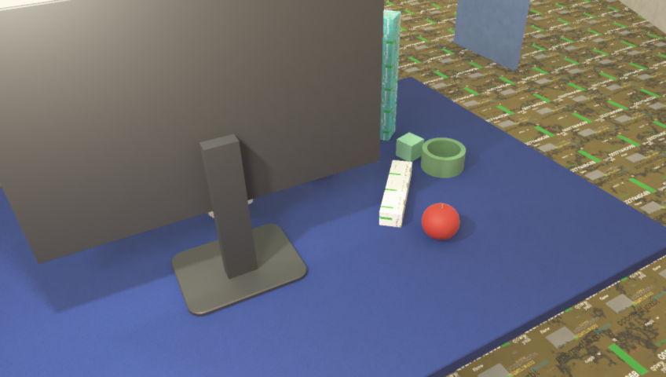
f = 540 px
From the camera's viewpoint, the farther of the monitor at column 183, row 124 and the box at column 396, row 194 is the box.
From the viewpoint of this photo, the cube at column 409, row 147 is 124.7 centimeters away.
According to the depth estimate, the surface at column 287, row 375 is 80.4 centimeters from the camera.
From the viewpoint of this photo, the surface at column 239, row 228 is 90.7 centimeters away.
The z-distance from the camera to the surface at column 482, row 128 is 139.1 centimeters.
